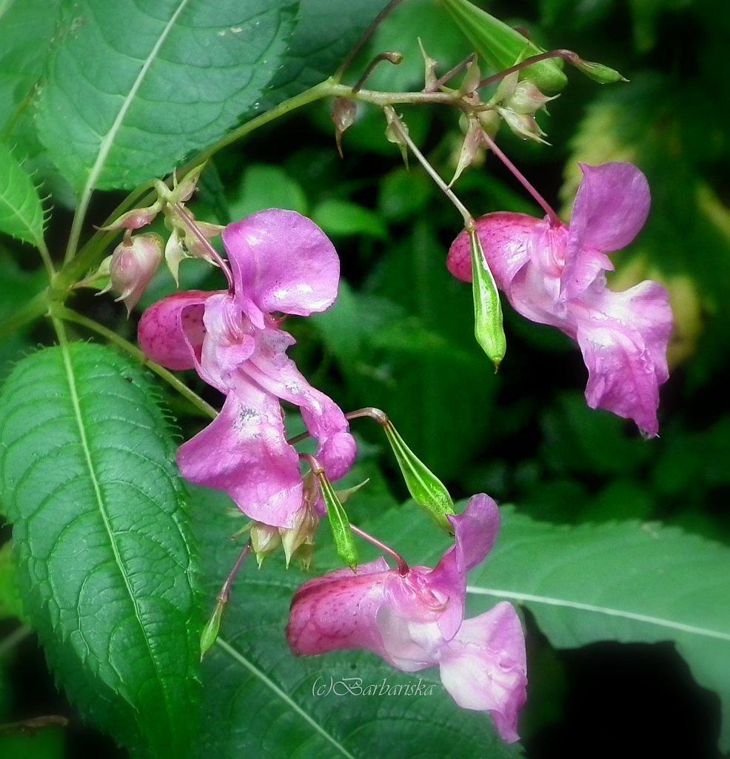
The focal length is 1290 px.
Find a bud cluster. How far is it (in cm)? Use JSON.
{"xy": [153, 245], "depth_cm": 15.1}
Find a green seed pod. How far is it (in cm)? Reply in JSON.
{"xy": [486, 304], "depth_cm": 14.7}
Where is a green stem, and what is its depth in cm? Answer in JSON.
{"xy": [235, 135], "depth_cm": 16.0}
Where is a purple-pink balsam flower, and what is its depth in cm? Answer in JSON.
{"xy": [255, 364], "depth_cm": 15.1}
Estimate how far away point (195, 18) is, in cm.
16.1
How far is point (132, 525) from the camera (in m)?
0.14
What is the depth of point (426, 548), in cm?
20.5
